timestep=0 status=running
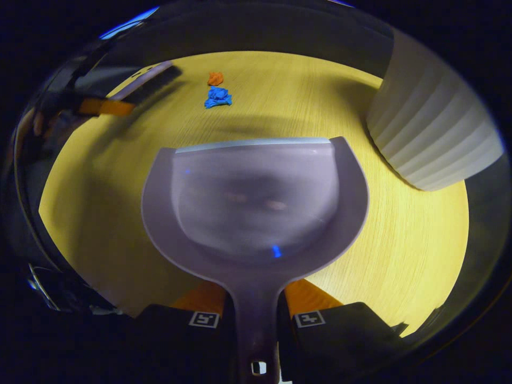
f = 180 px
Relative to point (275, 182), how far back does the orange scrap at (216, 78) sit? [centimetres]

7.9 centimeters

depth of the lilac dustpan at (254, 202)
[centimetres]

15.5 centimeters

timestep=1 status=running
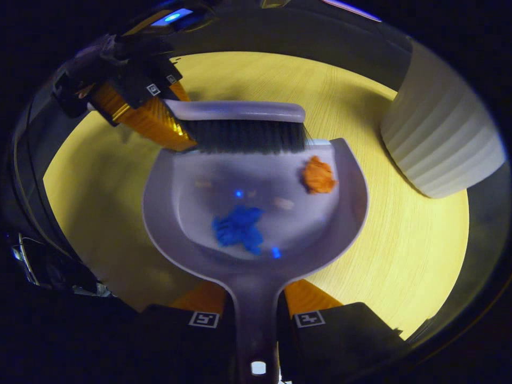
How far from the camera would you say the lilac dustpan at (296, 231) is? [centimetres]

14.5 centimeters

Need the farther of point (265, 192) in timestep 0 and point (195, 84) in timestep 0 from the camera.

point (195, 84) in timestep 0

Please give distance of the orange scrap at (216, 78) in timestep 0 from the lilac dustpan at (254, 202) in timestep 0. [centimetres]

26.8 centimeters

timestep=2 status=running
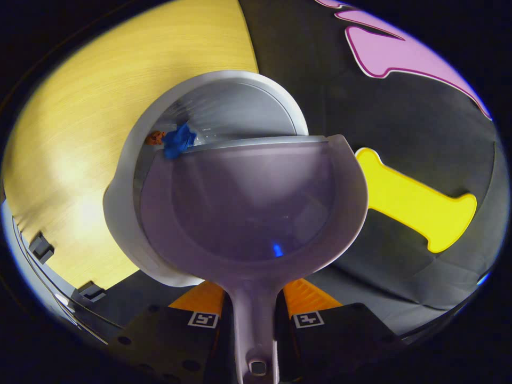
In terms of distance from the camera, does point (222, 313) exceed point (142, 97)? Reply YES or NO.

NO

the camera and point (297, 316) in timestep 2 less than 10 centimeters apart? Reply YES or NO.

YES

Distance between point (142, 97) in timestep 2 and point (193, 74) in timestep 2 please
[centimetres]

12.9 centimeters

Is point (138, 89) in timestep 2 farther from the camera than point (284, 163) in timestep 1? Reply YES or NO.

YES

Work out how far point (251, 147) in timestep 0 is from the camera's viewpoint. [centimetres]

16.3 centimeters

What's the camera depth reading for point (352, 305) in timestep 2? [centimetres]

6.1 centimeters

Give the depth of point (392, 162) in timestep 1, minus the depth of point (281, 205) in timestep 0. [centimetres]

2.7 centimeters

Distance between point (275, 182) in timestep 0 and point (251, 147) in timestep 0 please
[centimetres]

4.6 centimeters

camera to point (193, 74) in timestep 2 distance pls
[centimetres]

28.1 centimeters

